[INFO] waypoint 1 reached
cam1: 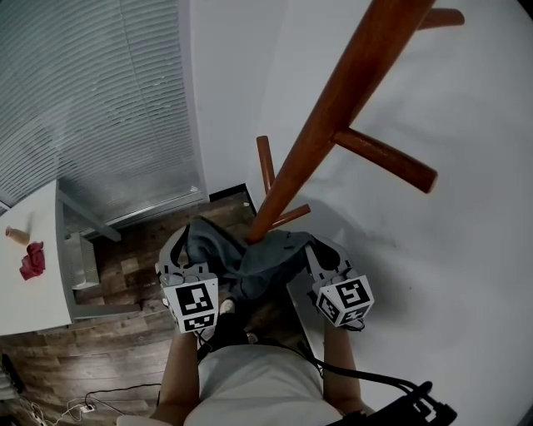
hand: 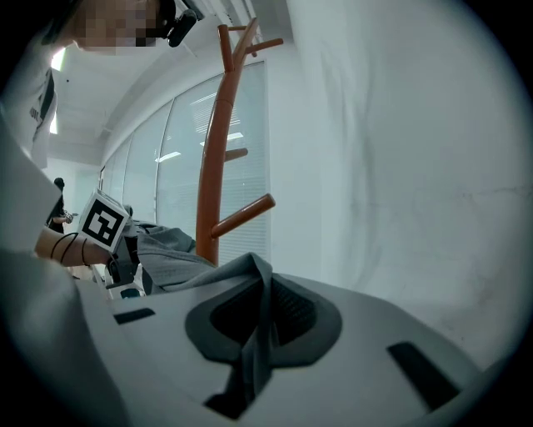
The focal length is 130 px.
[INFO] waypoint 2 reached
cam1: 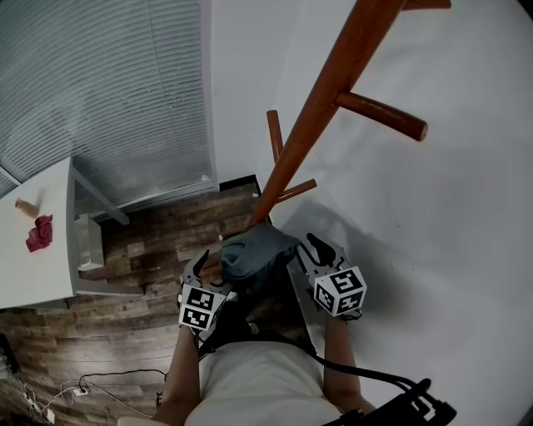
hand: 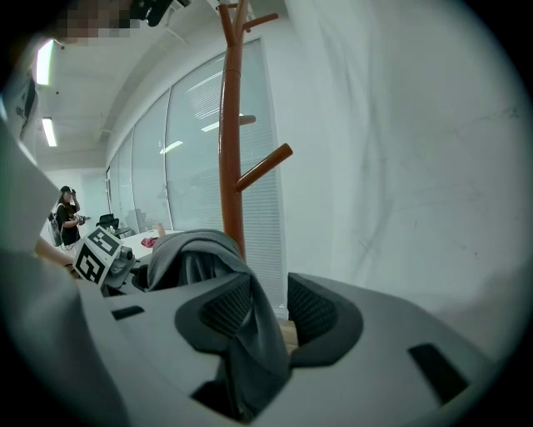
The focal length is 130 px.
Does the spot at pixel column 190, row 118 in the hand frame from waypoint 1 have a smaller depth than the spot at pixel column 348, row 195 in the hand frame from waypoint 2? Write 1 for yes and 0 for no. 0
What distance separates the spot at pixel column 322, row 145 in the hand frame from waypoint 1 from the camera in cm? Roughly 51.4 centimeters.
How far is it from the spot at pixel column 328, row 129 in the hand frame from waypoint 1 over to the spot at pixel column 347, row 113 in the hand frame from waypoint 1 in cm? Roughly 17.6 centimeters.
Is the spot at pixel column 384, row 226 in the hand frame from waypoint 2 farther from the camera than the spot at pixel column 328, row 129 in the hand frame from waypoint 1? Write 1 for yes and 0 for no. 0
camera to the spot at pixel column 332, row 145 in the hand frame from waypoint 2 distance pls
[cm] Roughly 50.8 centimeters.
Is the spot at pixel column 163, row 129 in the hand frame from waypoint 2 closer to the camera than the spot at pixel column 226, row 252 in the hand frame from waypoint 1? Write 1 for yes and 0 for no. 0
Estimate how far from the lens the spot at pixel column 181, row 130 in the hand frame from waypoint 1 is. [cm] Roughly 84.9 centimeters.
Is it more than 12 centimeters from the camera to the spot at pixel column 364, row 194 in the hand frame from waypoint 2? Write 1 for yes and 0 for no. 1
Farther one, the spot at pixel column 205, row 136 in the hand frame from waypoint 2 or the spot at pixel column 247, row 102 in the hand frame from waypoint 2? The spot at pixel column 205, row 136 in the hand frame from waypoint 2.
